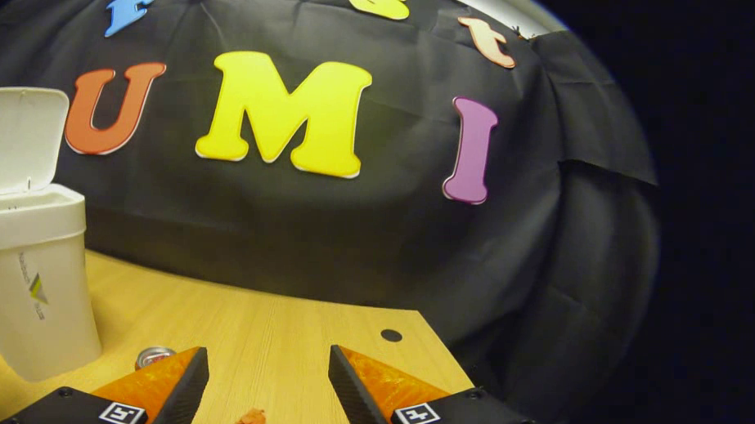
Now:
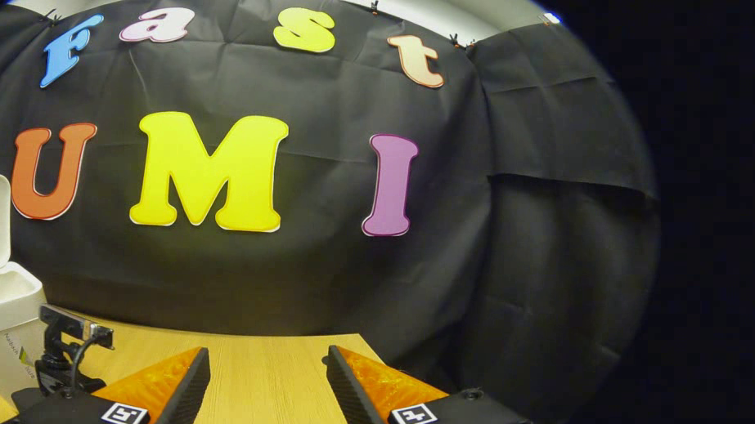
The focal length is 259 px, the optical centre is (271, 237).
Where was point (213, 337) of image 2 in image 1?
[266, 297]
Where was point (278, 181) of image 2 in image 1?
[360, 127]
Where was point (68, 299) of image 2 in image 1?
[111, 242]
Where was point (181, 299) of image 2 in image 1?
[238, 247]
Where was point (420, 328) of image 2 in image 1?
[479, 313]
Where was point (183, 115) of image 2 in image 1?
[262, 55]
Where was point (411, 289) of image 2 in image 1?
[480, 267]
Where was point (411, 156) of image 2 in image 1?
[491, 124]
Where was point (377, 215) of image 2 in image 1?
[458, 177]
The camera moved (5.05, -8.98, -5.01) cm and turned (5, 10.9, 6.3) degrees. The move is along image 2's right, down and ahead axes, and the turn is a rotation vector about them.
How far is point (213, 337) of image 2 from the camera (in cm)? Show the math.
In image 1: (266, 297)
Lens distortion: too large to triangulate
Depth by eye ~ 67.1 cm
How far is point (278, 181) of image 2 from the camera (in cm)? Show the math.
In image 1: (360, 127)
Lens distortion: too large to triangulate
Depth by eye ~ 59.1 cm
